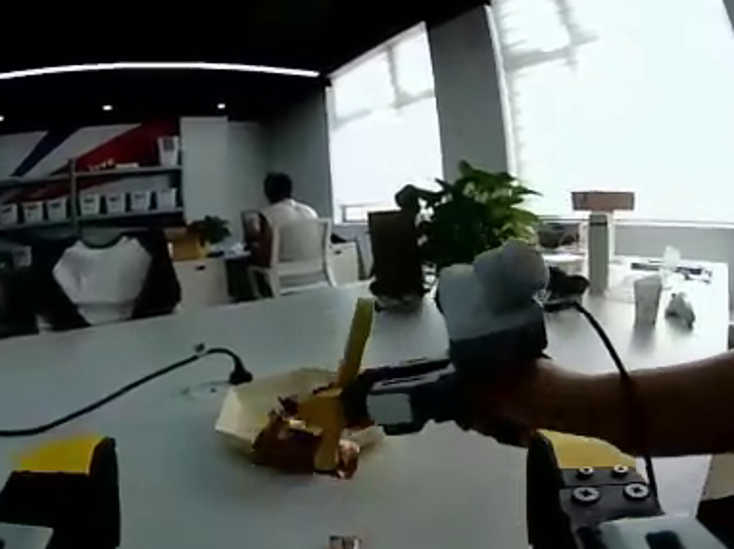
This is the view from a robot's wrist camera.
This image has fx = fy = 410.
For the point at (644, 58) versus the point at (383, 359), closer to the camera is the point at (383, 359).
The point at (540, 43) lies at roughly 7.1 feet from the camera.
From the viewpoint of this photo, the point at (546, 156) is 7.7 feet away.
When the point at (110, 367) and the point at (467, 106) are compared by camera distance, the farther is the point at (467, 106).
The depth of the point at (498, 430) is 0.8 feet.
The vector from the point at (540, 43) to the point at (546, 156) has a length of 2.5 feet.
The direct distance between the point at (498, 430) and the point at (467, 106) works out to 9.4 feet.
